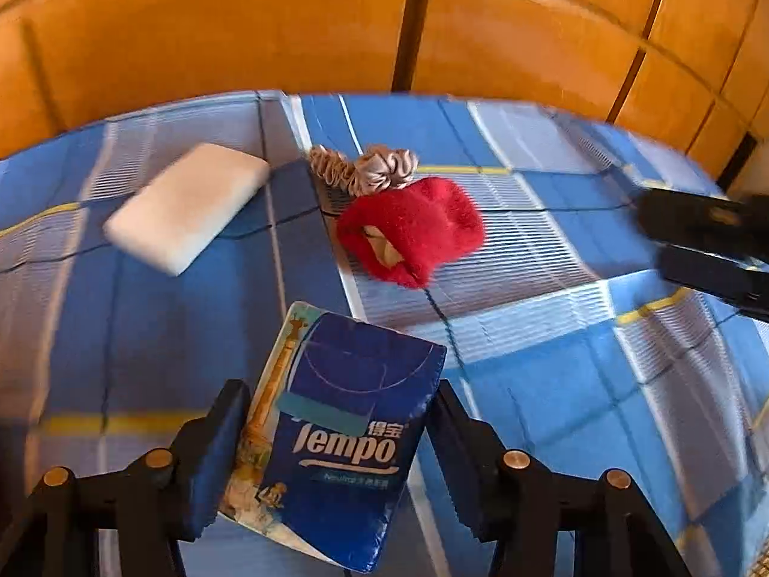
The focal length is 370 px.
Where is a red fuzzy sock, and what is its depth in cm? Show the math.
Position in the image: (430, 220)
Endpoints: (384, 191), (438, 265)
Span in pixels = √((438 − 384)² + (265 − 191)²) = 92 px
Physical span ≈ 4.7 cm
Distance = focal length × physical span ÷ span in pixels = 370 × 4.7 ÷ 92 = 18.9 cm
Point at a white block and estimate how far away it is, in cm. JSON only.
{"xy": [197, 195], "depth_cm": 19.8}
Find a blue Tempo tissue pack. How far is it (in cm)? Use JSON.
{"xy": [344, 393], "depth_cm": 9.7}
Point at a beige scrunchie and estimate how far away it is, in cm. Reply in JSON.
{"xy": [380, 168], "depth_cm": 18.0}
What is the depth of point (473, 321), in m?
0.182
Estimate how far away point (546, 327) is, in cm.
18.5
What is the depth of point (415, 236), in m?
0.175
